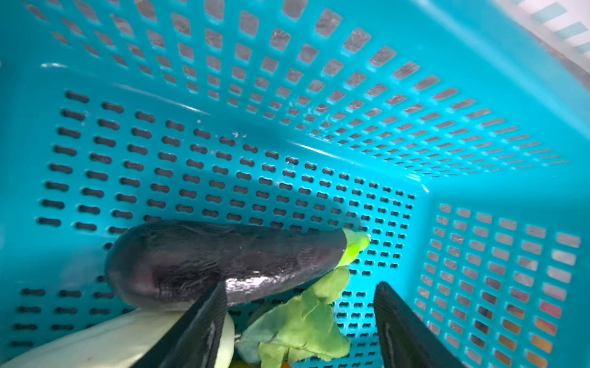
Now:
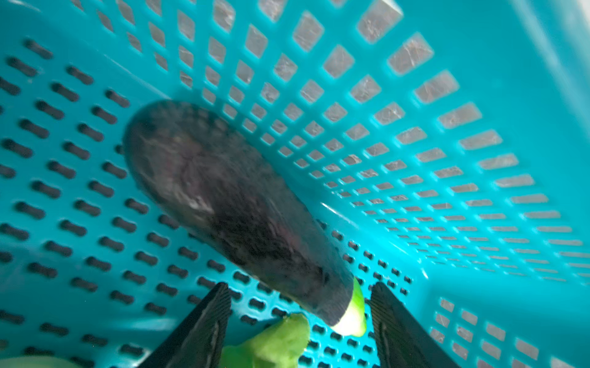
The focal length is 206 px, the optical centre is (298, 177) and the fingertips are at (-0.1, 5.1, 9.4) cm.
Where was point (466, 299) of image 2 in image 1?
[462, 200]
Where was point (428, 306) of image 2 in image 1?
[431, 213]
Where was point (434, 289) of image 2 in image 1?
[435, 199]
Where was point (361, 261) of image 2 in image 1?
[368, 191]
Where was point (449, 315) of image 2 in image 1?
[448, 215]
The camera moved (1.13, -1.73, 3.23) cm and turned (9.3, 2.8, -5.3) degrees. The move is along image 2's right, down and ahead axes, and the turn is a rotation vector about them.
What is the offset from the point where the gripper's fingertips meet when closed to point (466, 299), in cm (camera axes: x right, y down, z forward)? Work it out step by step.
In image 1: (462, 200)
Lens distortion: small, but non-square pixels can throw off triangulation
Estimated depth ~ 14.4 cm
Right of the camera ~ 11.7 cm
Down from the camera ~ 8.0 cm
From the fingertips = (right, down, depth) - fingertips = (11.7, 8.0, 14.4) - (-0.1, 5.1, 9.4) = (11.8, 2.9, 5.0) cm
Between the fingers? no
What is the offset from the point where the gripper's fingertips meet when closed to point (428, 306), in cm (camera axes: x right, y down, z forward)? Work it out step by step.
In image 1: (431, 213)
Lens distortion: small, but non-square pixels can throw off triangulation
Estimated depth ~ 15.9 cm
Right of the camera ~ 10.0 cm
Down from the camera ~ 9.3 cm
From the fingertips = (right, down, depth) - fingertips = (10.0, 9.3, 15.9) - (-0.1, 5.1, 9.4) = (10.1, 4.2, 6.5) cm
Between the fingers? no
